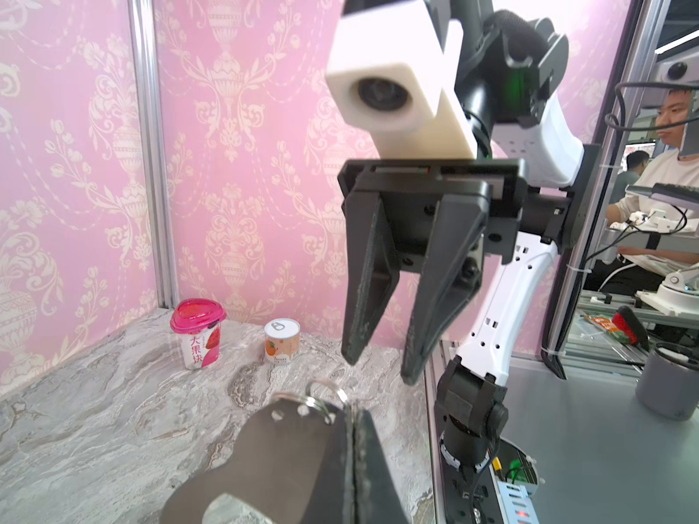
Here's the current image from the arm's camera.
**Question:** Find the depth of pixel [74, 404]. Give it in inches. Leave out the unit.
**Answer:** 19.7

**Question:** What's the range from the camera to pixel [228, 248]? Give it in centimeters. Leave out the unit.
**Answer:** 79.9

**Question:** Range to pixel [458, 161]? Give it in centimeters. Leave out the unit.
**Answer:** 15.1

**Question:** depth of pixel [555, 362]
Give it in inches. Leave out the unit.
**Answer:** 26.1

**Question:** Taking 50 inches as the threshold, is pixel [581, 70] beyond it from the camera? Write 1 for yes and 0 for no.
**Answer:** 0

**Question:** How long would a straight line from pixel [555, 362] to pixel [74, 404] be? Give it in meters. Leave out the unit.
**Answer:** 0.939

